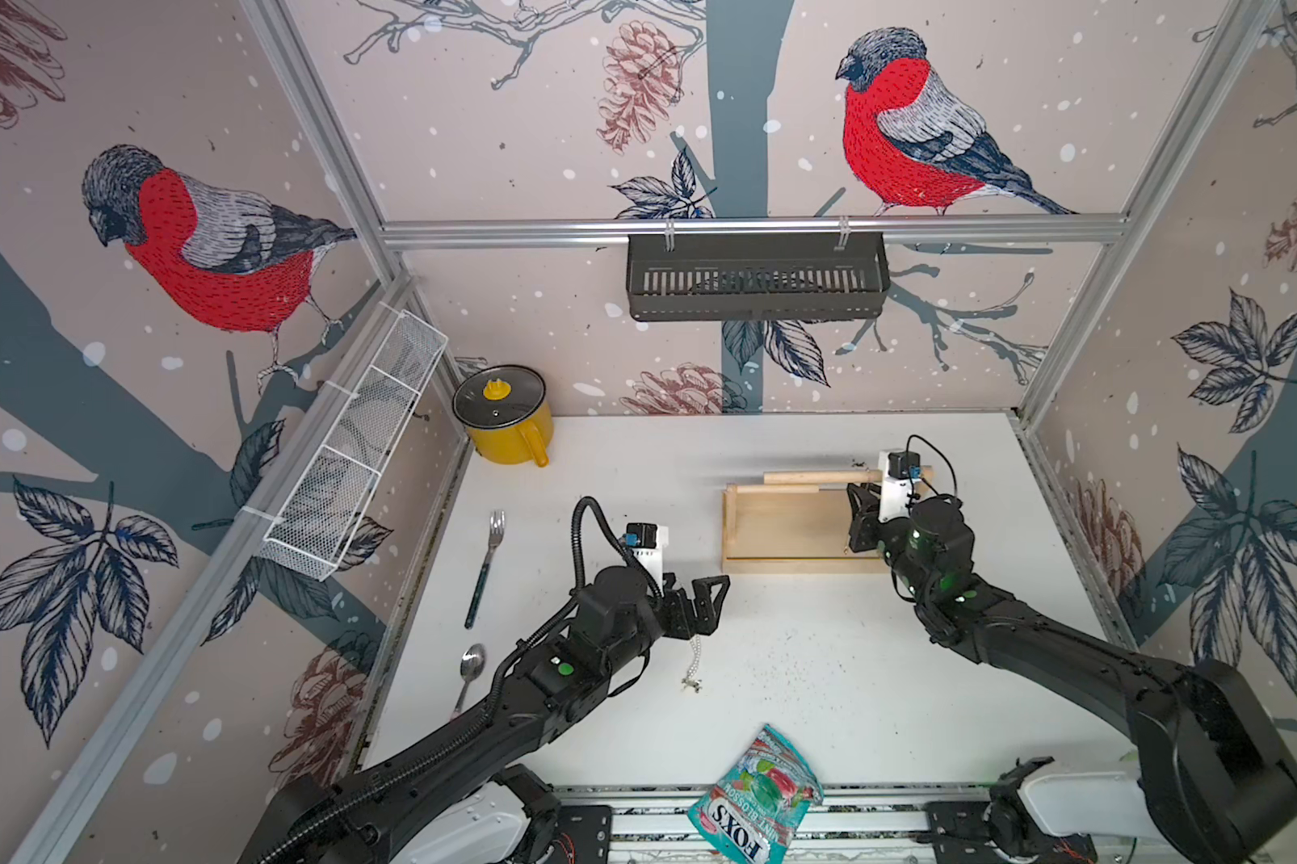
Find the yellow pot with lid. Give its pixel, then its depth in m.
(506, 413), 1.081 m
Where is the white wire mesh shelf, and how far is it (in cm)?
(316, 524), 80.1 cm
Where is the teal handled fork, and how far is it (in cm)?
(497, 522), 105.5 cm
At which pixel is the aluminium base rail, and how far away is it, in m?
(652, 831), 0.766 m
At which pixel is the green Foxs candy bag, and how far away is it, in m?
(753, 815), 0.727 m
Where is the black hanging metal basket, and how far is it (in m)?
(706, 276), 1.077 m
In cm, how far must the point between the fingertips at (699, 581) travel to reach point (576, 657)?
22.3
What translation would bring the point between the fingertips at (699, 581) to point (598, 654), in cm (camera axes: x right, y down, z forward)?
-9.9, 3.6, -20.1
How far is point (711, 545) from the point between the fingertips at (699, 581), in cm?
22.7
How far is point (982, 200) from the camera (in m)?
0.931
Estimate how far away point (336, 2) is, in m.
0.733
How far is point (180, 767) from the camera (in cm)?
61.1
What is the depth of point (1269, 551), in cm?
69.3
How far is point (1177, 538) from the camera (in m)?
0.844
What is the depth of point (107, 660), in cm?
54.9
